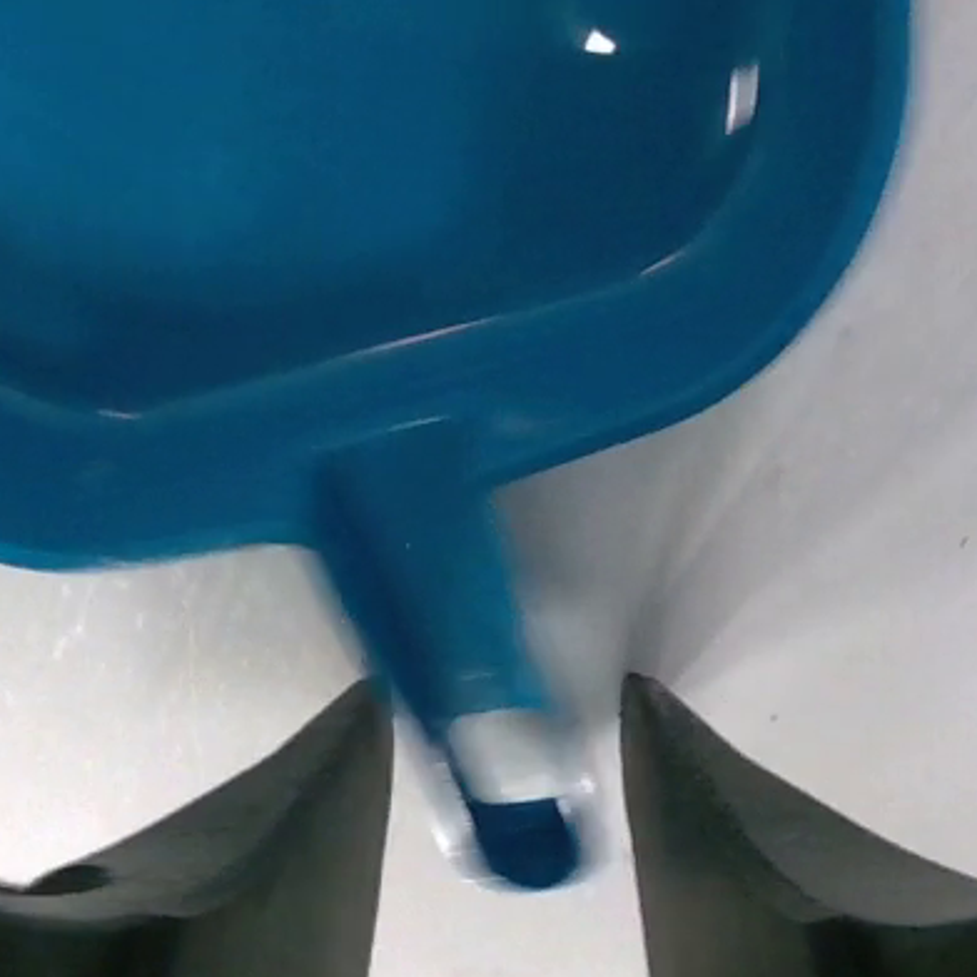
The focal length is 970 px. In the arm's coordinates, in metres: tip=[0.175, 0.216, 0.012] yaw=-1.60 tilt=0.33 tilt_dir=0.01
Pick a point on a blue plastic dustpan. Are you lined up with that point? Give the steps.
Blue plastic dustpan: pixel (110, 272)
Going straight down, the gripper lands at: (493, 681)
Offset right in the image ≈ -0.041 m
Offset up in the image ≈ 0.066 m
Image right, in the arm's axes = (cos(yaw), sin(yaw)) = (cos(-1.60), sin(-1.60)) = (-0.029, -1.000)
Image up, in the arm's axes = (-sin(yaw), cos(yaw)) = (1.000, -0.029)
Move = offset right * image right + offset up * image up = -0.041 * (-0.029, -1.000) + 0.066 * (1.000, -0.029) = (0.067, 0.039) m
New position = tip + move = (0.175, 0.216) + (0.067, 0.039) = (0.242, 0.255) m
Length of the move = sqrt(0.067^2 + 0.039^2) = 0.078 m
Lined up (within 0.02 m)? 0.078 >= 0.02, so no
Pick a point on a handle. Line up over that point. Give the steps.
Handle: pixel (409, 539)
Going straight down, the gripper lands at: (493, 681)
Offset right in the image ≈ -0.009 m
Offset up in the image ≈ 0.038 m
Image right, in the arm's axes = (cos(yaw), sin(yaw)) = (cos(-1.60), sin(-1.60)) = (-0.029, -1.000)
Image up, in the arm's axes = (-sin(yaw), cos(yaw)) = (1.000, -0.029)
Move = offset right * image right + offset up * image up = -0.009 * (-0.029, -1.000) + 0.038 * (1.000, -0.029) = (0.038, 0.008) m
New position = tip + move = (0.175, 0.216) + (0.038, 0.008) = (0.213, 0.224) m
Length of the move = sqrt(0.038^2 + 0.008^2) = 0.039 m
Lined up to begin with (within 0.02 m)? 0.039 >= 0.02, so no
